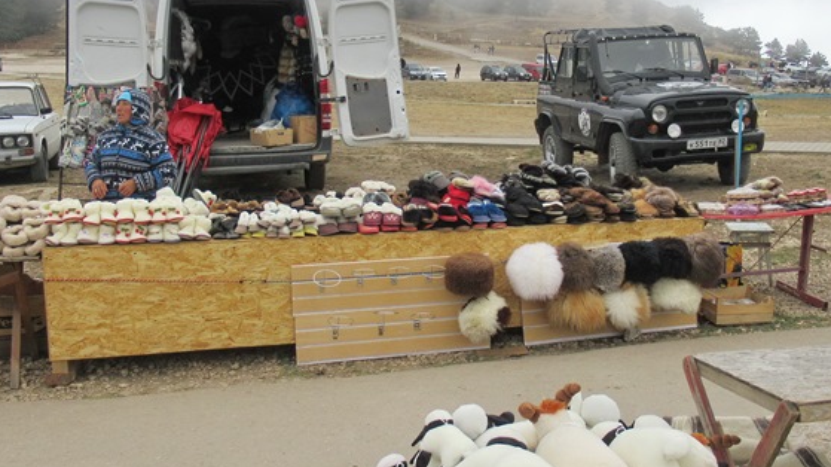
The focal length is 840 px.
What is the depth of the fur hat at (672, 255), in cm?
598.8
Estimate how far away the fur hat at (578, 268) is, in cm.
574.2
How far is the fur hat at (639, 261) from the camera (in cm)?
591.8
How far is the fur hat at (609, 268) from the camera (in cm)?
582.4
